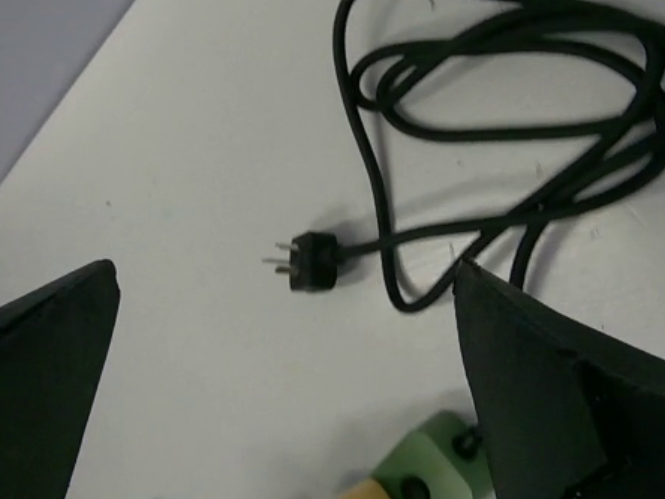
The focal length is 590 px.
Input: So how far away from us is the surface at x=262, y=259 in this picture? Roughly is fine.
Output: 41 cm.
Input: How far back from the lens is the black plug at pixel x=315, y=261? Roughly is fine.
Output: 34 cm.
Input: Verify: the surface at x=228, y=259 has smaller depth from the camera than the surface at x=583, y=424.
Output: Nope.
